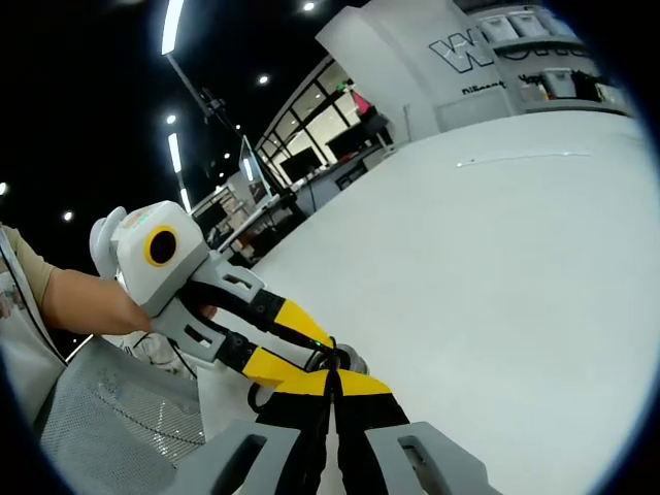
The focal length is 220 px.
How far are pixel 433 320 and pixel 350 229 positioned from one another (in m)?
0.266

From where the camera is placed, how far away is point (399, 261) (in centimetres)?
22.5

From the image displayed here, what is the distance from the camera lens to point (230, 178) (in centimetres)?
408.2

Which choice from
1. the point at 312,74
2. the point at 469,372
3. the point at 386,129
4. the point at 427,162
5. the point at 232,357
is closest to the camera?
the point at 469,372

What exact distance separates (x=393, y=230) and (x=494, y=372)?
231 mm

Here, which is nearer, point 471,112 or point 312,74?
point 471,112

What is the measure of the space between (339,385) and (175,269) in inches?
4.95

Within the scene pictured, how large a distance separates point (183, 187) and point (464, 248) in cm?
425.1

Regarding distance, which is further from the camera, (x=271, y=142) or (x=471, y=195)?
(x=271, y=142)

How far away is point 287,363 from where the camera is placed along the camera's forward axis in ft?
0.410

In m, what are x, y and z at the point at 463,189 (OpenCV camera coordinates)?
(0.196, -0.109, 0.270)

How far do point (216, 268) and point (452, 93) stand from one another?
6.559ft

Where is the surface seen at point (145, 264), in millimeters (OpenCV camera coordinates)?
(-115, 1, 98)

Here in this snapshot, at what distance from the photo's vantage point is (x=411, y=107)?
147.2cm

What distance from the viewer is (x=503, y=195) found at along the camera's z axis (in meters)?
0.200

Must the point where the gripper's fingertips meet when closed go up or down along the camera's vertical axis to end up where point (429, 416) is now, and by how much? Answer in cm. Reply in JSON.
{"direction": "down", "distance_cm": 2.2}

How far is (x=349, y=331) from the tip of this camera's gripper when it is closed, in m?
0.059

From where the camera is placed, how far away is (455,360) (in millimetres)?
108

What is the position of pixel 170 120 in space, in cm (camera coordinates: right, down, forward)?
(-165.7, -145.9, 140.9)

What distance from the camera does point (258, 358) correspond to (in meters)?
0.124

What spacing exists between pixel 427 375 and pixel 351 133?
2875 millimetres

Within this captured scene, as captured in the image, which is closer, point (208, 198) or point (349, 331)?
point (349, 331)

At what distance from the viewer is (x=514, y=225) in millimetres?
157

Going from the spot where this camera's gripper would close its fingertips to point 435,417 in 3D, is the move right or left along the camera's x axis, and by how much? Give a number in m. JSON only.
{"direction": "right", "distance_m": 0.052}

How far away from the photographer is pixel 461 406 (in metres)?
0.082

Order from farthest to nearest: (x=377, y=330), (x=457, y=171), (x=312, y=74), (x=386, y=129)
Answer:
(x=312, y=74) > (x=386, y=129) > (x=457, y=171) > (x=377, y=330)

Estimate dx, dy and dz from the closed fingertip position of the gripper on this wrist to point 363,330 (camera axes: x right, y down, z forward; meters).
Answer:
(0.022, -0.005, 0.050)
